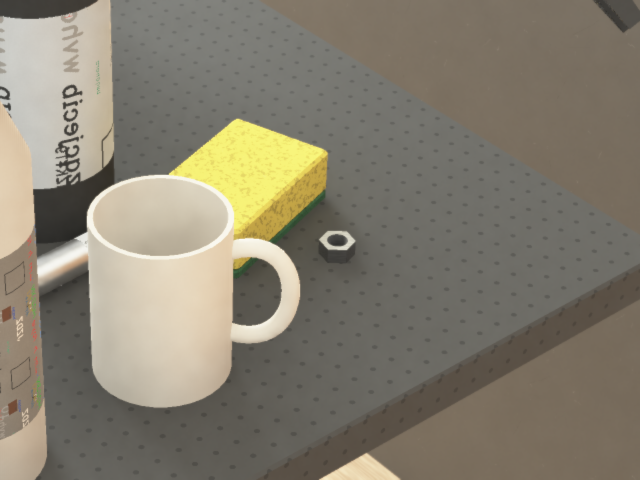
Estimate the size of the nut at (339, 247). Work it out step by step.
True span ≈ 2.1 cm
Edges: (319, 247), (354, 247)
Span in the image = 354 − 319 = 35 px
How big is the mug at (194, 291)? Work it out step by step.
True span ≈ 12.0 cm
Edges: (190, 179), (198, 399)
Span in the image = √((198 − 190)² + (399 − 179)²) = 220 px
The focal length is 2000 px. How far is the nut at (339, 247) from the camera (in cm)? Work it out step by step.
Depth = focal length × true span / span in the image = 2000 × 2.1 / 35 = 120.0 cm
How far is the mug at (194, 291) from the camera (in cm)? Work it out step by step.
Depth = focal length × true span / span in the image = 2000 × 12.0 / 220 = 109.1 cm
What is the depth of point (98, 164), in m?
1.197
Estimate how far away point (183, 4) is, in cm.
145.1
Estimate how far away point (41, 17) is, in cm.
111.6
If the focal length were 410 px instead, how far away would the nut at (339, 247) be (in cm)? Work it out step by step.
Depth = focal length × true span / span in the image = 410 × 2.1 / 35 = 24.6 cm
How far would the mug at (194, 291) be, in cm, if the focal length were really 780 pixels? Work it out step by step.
Depth = focal length × true span / span in the image = 780 × 12.0 / 220 = 42.5 cm
